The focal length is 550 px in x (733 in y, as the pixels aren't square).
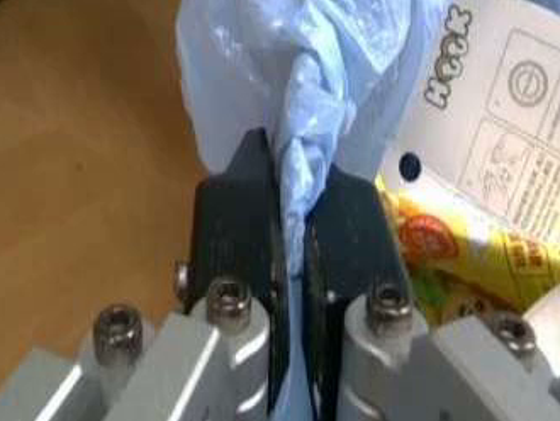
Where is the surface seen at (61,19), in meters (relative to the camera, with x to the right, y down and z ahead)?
(-0.446, -0.293, 1.078)

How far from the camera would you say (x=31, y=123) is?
969mm

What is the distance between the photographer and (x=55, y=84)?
3.349 feet

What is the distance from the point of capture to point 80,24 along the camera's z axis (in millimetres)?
1097

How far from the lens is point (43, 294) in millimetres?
876

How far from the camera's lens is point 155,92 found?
1.13 metres

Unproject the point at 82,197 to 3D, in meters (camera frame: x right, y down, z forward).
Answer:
(-0.356, -0.017, 0.967)

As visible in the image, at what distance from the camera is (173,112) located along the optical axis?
1.13 m

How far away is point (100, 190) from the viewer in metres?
0.99

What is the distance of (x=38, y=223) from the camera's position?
91.0 centimetres
